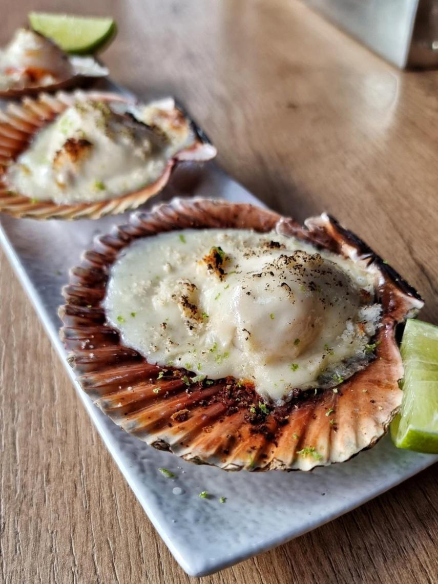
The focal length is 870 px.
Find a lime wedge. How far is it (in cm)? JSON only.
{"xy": [74, 30], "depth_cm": 40.9}
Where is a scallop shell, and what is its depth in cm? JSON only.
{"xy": [214, 407], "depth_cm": 22.5}
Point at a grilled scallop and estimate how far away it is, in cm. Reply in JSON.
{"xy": [238, 336], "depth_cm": 23.4}
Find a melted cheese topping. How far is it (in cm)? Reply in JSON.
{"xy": [245, 309], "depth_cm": 23.4}
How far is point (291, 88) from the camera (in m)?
0.396
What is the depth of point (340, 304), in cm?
23.7
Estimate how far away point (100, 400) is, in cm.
22.4
